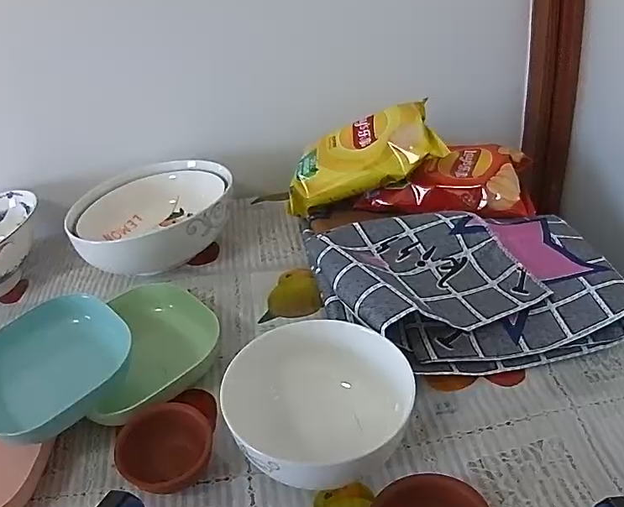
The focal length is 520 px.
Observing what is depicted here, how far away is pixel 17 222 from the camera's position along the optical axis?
615 millimetres

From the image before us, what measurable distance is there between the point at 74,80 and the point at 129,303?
327 millimetres

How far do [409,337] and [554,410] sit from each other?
127 millimetres

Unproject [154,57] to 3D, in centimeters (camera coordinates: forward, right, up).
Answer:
(60.3, -20.0, 25.2)

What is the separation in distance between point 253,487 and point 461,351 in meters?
0.187

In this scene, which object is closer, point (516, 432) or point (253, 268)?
point (516, 432)

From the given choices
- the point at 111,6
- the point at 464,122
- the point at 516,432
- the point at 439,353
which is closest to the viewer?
the point at 516,432

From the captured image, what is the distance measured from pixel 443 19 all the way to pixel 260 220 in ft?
1.176

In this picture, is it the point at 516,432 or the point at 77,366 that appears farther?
the point at 77,366

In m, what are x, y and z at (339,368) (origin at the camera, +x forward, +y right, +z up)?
(0.361, 0.019, -0.081)

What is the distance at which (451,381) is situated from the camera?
15.06 inches

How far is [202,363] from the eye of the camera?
38.6 cm

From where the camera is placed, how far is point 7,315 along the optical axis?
521 mm

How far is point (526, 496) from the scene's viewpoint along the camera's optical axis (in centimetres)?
28.8

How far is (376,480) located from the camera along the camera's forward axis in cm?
31.6

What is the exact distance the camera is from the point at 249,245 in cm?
58.0

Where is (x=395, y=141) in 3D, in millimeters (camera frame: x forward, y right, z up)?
(540, 86, 121)

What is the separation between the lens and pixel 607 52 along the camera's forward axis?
1.801ft

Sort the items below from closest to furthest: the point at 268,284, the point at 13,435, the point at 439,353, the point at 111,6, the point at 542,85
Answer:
the point at 13,435 < the point at 439,353 < the point at 268,284 < the point at 111,6 < the point at 542,85

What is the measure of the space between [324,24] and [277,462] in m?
0.536

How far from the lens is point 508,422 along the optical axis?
34.2cm

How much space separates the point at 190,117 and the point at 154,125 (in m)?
0.047
